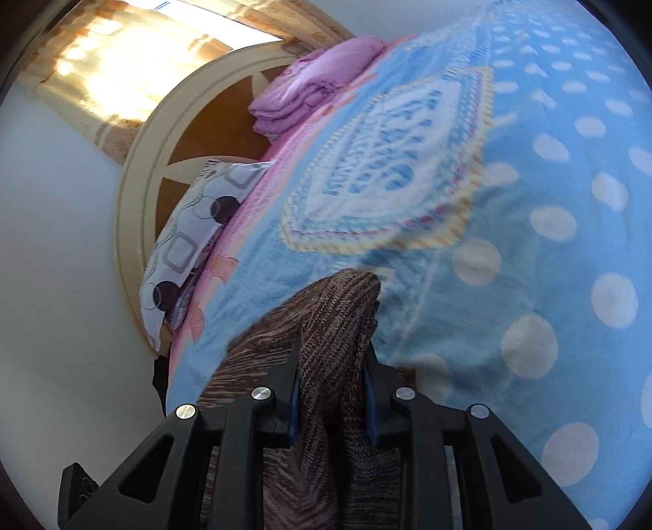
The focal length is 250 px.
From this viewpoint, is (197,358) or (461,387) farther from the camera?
(197,358)

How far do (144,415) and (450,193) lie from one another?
1.319 m

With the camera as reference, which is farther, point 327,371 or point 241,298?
point 241,298

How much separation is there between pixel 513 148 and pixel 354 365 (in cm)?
17.7

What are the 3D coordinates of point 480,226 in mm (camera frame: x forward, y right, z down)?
(123, 88, -32)

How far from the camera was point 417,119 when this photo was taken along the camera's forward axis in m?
0.222

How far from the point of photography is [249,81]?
0.823 m

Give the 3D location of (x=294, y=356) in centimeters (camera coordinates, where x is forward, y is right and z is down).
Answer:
(9.9, -1.4, 3.1)

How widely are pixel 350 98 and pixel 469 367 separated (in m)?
0.585

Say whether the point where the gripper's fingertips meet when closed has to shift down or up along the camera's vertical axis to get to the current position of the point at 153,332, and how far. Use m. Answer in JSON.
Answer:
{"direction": "down", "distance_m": 0.099}

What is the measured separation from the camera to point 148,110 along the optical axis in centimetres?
65.1

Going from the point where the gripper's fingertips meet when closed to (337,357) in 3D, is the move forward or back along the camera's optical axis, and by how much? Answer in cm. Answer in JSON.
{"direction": "back", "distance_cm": 3.6}

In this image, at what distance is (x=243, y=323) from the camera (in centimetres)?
26.8

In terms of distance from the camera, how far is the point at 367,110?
13.64 inches

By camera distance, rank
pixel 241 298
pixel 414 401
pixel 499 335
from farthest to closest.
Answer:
pixel 241 298
pixel 499 335
pixel 414 401

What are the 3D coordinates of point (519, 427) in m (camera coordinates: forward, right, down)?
(0.066, 0.077, 0.059)

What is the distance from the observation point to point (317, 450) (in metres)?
0.079

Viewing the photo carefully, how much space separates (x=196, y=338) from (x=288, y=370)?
35.8 centimetres

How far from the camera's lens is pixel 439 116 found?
0.642ft

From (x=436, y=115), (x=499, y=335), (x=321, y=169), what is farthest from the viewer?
(x=321, y=169)

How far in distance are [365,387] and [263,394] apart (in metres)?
0.036

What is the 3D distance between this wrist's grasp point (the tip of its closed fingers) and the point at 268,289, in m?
0.153

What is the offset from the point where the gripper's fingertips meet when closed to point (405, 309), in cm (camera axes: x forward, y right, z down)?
(0.7, 4.2, -2.1)

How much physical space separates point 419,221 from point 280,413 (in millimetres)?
143

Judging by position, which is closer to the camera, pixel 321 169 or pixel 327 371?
pixel 327 371

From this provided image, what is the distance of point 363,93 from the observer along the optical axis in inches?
16.56

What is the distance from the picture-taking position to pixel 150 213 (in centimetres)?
75.9
